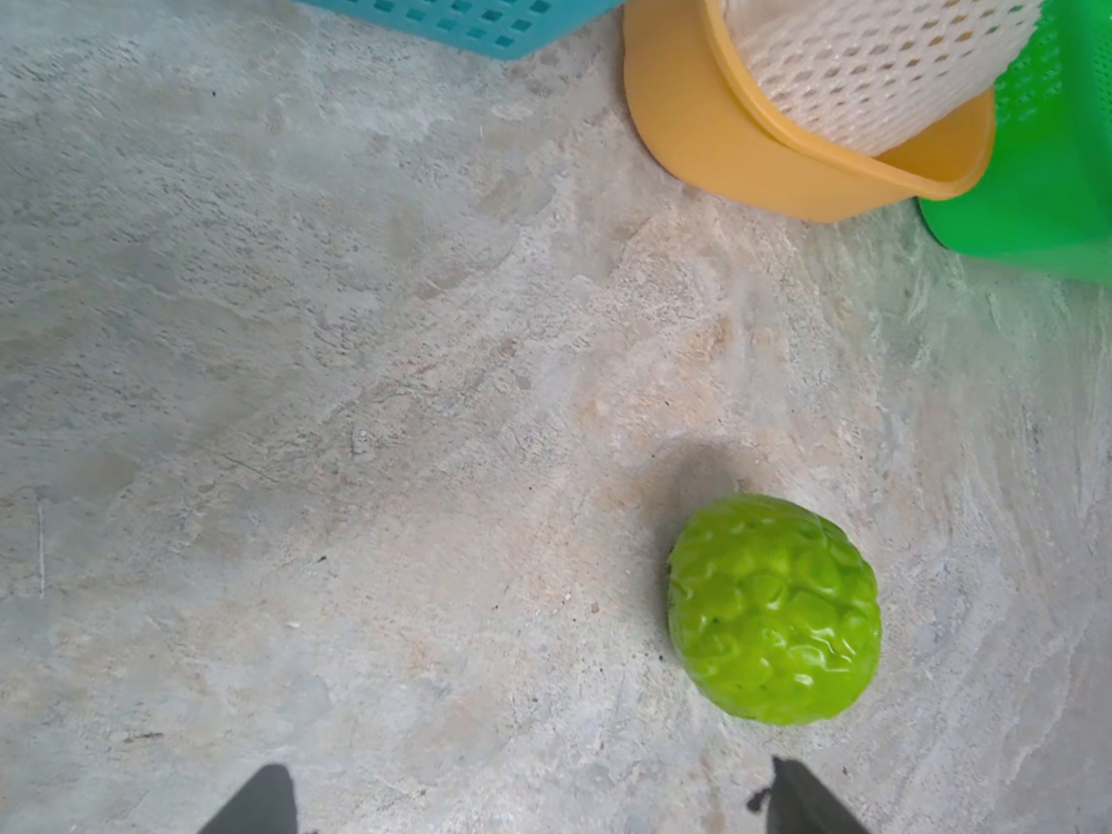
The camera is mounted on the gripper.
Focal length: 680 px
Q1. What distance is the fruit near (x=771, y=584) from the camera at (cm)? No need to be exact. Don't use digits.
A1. twenty-one centimetres

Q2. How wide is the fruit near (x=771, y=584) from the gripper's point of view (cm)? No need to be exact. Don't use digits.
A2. seven centimetres

